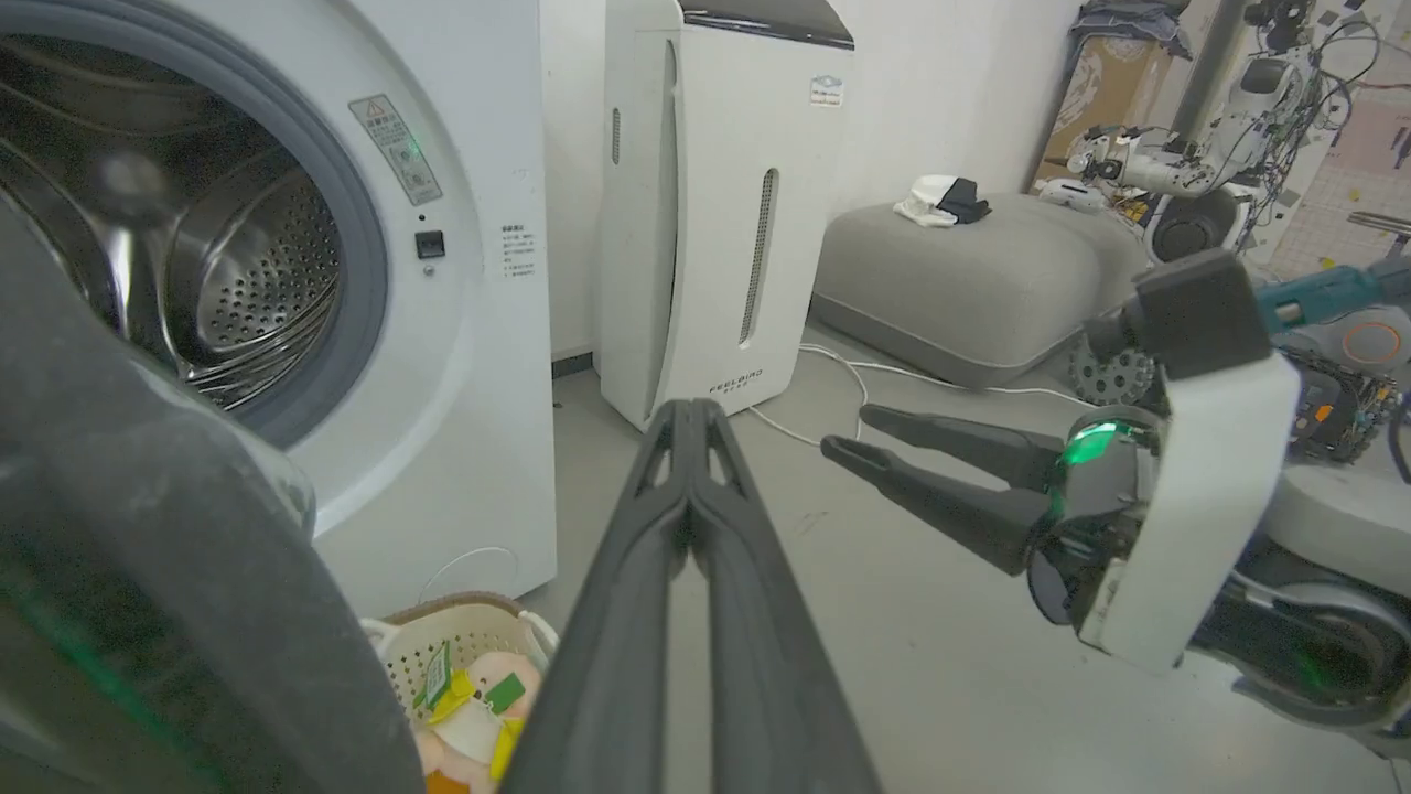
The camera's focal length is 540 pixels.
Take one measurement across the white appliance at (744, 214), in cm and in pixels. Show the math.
True span ≈ 40.6 cm
Endpoints: (602, 209), (824, 217)
Span in the image = sqrt((824 - 602)^2 + (217 - 209)^2) = 222 px
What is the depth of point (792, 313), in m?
1.072
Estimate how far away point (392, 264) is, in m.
0.435
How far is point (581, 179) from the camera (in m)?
1.014
